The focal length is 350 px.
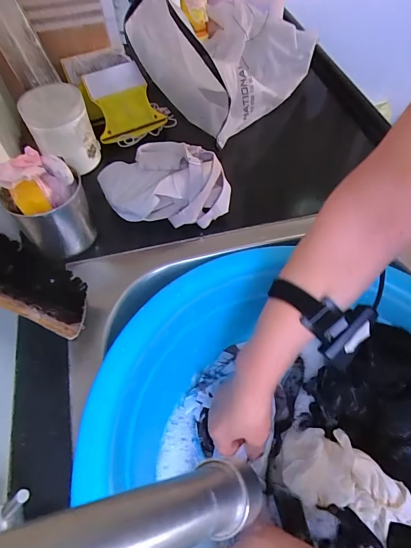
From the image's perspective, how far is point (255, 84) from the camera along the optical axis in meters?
0.52

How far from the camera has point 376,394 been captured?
40.0 cm

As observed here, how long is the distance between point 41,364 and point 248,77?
472 mm

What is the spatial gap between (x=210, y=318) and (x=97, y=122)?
383mm

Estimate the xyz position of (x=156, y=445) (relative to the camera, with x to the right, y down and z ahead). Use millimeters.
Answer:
(-64, 225, 459)

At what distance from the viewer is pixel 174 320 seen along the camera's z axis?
421 mm

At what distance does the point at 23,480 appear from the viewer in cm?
31.8

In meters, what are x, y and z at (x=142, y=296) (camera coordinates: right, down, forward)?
(-0.077, 0.028, 0.430)

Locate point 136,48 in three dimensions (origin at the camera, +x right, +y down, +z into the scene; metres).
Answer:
(-0.109, -0.354, 0.549)

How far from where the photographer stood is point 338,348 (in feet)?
1.18

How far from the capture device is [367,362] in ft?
1.32

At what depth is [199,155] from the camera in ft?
1.49

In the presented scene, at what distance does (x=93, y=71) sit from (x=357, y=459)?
635 millimetres

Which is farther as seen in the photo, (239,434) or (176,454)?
(176,454)

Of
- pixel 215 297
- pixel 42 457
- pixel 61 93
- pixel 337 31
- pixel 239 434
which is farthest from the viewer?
pixel 337 31

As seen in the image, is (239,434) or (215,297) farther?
(215,297)

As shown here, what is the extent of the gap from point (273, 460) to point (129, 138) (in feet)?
1.72

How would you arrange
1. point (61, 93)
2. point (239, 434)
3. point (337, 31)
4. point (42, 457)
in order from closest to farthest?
point (42, 457)
point (239, 434)
point (61, 93)
point (337, 31)

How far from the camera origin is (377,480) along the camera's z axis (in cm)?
37.4

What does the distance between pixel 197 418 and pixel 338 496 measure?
192mm

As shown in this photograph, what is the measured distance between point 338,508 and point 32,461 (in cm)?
31.7

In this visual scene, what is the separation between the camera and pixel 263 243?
1.538ft

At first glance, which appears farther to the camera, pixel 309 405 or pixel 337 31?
pixel 337 31
